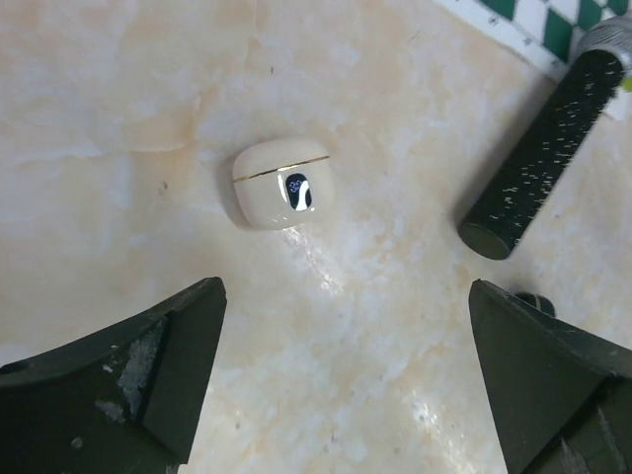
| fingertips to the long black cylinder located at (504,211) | 0.170 meters |
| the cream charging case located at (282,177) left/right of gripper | left |
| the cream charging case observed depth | 0.213 meters |
